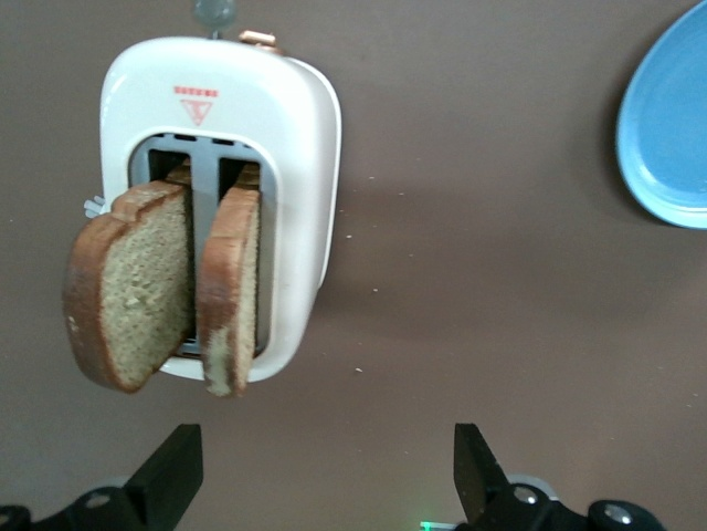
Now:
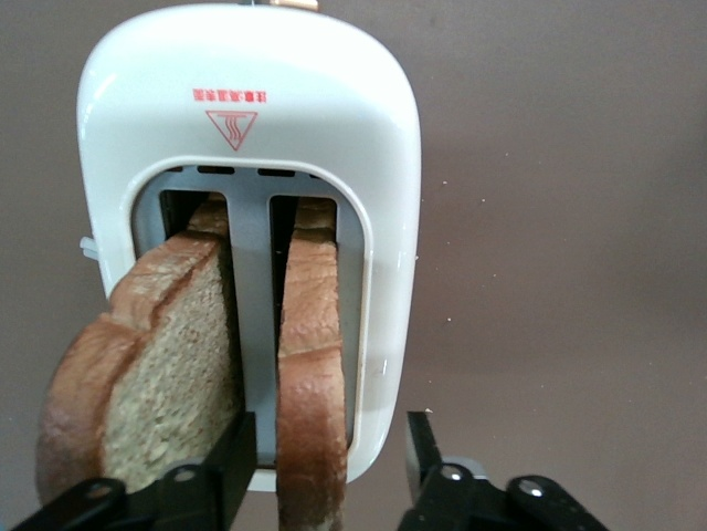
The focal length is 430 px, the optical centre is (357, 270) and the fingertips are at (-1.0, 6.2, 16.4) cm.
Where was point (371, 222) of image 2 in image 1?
[281, 177]
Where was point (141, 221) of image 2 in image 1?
[135, 169]
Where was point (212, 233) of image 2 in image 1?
[181, 183]
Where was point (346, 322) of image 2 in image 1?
[265, 247]
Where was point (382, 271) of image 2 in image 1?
[288, 211]
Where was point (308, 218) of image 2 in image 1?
[246, 178]
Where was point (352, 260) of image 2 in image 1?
[269, 203]
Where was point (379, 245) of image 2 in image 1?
[286, 193]
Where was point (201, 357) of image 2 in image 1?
[166, 258]
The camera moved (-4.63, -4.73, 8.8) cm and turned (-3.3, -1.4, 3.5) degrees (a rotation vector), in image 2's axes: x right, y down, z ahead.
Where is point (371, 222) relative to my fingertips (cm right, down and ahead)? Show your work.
Match in image 1: (281, 177)
Lens distortion: small
Corrected for the turn = (281, 177) rotated by (3.3, 1.4, -3.5) degrees = (284, 156)
Disparity in x = 284 - 371 = -87 px
Pixels from centre = 284 - 357 = -73 px
Depth = (focal length * move right - pixels from centre * move ahead) / disparity = (430 * (-4.63) - (-73) * 8.8) / (-87) = (-1990.9 - (-642.4)) / (-87) = -1348.5 / (-87) = 15.5 cm
Right of the camera = (x - centre x) * depth / focal length = (371 - 357) * 15.5 / 430 = 0.5 cm
Down from the camera = (y - centre y) * depth / focal length = (222 - 270) * 15.5 / 430 = -1.7 cm
Offset = (right, down, depth) - fingertips = (0.5, -1.7, 15.5) - (-1.0, 6.2, 16.4) = (1.5, -7.9, -0.9) cm
Between the fingers? no
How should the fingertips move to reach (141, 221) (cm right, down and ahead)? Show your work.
Match in image 1: (135, 169)
Lens distortion: small
Corrected for the turn = (135, 169) rotated by (3.3, 1.4, -3.5) degrees = (139, 157)
Disparity in y = 157 - 221 = -64 px
Pixels from centre = 157 - 270 = -113 px
Depth = (focal length * move down - pixels from centre * move ahead) / disparity = (430 * (-4.73) - (-113) * 8.8) / (-64) = (-2033.9 - (-994.4)) / (-64) = -1039.5 / (-64) = 16.2 cm
Right of the camera = (x - centre x) * depth / focal length = (141 - 357) * 16.2 / 430 = -8.1 cm
Down from the camera = (y - centre y) * depth / focal length = (221 - 270) * 16.2 / 430 = -1.8 cm
Offset = (right, down, depth) - fingertips = (-8.1, -1.8, 16.2) - (-1.0, 6.2, 16.4) = (-7.1, -8.0, -0.2) cm
Between the fingers? no
